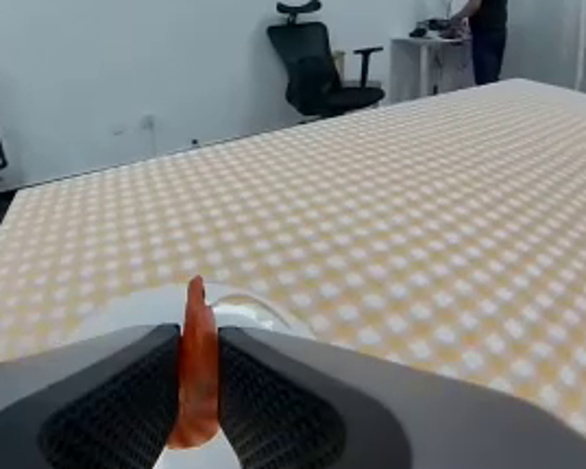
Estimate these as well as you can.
(1) Give a pixel on the orange-red shrimp, and its distance along the optical axis in cm.
Solution: <197, 365>, 9.6 cm
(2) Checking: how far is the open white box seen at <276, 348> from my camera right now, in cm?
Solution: not visible
(3) Is the plate seen at <245, 308> nearer the camera than the spot at pixel <336, 140> is? Answer yes or no.
Solution: yes
